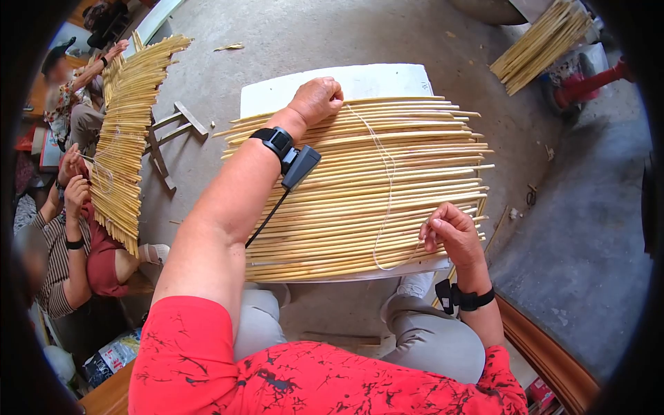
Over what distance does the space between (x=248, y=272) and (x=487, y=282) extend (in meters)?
0.462

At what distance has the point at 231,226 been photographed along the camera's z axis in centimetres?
21.5

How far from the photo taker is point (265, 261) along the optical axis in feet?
1.326

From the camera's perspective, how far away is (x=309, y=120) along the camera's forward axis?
306mm

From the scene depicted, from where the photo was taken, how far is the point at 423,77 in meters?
0.355

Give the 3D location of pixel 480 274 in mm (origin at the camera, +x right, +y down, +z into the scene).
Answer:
(241, 113, 273)

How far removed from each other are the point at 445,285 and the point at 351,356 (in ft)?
0.780

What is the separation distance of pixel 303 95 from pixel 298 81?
0.116 metres

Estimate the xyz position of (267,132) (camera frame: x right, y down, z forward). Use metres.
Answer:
(-0.089, -0.098, 0.267)

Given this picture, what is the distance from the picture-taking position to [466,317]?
0.279m

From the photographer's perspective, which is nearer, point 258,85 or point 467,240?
point 467,240

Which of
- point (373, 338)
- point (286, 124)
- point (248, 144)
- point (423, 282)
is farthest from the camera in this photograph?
point (373, 338)

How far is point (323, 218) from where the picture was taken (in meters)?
0.383

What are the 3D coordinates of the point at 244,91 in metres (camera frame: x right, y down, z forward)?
(-0.195, -0.248, 0.389)

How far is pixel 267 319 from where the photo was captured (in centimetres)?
27.4

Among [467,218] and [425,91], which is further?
[425,91]

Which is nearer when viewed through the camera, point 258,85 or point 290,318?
point 258,85

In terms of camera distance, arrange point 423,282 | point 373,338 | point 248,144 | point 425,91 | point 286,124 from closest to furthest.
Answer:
1. point 248,144
2. point 286,124
3. point 425,91
4. point 423,282
5. point 373,338

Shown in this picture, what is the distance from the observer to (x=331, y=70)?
14.71 inches

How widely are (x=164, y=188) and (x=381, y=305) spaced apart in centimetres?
91.9

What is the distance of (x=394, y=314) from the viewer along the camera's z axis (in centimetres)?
49.2

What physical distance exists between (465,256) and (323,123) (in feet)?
1.103

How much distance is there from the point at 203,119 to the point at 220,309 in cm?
76.3
